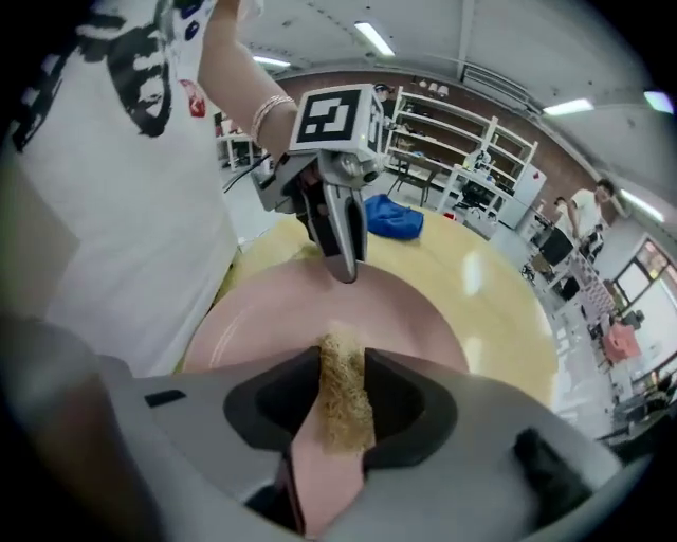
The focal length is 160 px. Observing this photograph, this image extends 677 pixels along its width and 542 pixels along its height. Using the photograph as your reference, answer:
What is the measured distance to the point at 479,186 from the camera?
2.118m

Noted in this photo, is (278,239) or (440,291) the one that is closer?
(440,291)

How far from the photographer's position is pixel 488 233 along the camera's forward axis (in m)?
1.411

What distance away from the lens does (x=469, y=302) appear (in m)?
0.204

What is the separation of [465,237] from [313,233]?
0.385 meters

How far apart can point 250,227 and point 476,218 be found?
266.1 centimetres

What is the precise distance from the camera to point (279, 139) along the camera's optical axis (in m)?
0.129

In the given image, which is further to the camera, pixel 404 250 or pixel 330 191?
pixel 404 250

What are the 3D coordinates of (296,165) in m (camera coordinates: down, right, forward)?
(-0.096, -0.041, 0.127)

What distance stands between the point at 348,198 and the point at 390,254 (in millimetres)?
129

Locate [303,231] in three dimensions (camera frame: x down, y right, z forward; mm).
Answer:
(-75, -71, 287)

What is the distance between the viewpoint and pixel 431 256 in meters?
0.266

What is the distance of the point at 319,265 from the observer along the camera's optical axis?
19.1 cm

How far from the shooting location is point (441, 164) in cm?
286.5

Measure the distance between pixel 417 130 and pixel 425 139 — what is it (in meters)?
0.438

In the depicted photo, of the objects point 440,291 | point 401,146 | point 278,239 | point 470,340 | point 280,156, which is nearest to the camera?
point 280,156

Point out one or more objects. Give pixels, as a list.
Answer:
- pink plate (317, 312)
- tan sponge (344, 394)

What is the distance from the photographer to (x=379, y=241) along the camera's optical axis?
0.278m
